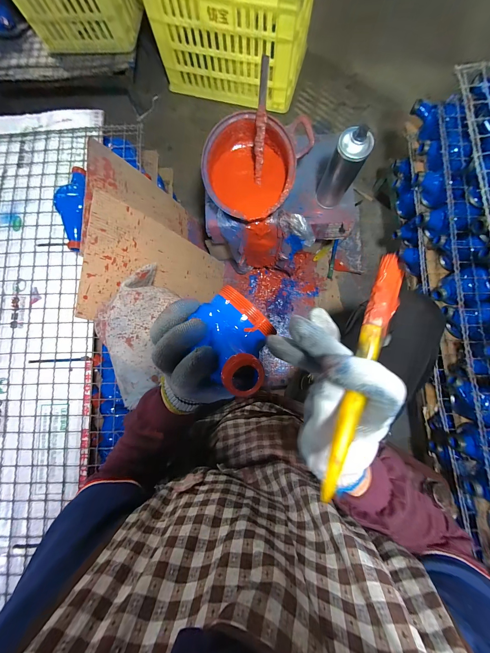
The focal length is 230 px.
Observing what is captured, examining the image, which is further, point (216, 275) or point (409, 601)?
point (216, 275)

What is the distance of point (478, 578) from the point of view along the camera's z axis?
8.60 inches

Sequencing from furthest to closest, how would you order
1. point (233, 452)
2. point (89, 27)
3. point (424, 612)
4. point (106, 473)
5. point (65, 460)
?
point (89, 27)
point (65, 460)
point (233, 452)
point (106, 473)
point (424, 612)

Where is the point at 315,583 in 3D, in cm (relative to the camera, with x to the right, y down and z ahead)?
(5.5, 20.3, 18.1)

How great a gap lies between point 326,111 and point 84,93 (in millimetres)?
1007

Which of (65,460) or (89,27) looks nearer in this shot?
(65,460)

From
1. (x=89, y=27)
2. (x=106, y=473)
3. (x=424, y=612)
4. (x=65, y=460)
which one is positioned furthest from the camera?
(x=89, y=27)

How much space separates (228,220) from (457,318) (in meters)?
0.580

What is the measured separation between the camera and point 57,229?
590 millimetres

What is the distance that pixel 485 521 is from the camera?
52.4 cm

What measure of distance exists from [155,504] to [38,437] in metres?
0.458

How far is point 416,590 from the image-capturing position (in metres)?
0.175

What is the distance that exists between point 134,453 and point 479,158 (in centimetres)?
79.3

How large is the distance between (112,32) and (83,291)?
98.6 centimetres

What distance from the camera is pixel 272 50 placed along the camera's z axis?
29.77 inches

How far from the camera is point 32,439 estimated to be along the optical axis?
20.46 inches

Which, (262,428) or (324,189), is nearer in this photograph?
(262,428)

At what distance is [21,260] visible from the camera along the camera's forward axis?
0.575 metres

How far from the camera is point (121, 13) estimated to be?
2.484 ft

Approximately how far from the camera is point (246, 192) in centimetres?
56.3

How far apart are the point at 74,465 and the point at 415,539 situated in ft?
2.059

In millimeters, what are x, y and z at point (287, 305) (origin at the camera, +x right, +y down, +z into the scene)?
(149, -73, 806)

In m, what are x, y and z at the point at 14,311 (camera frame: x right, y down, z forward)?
(-0.559, -0.035, 0.557)
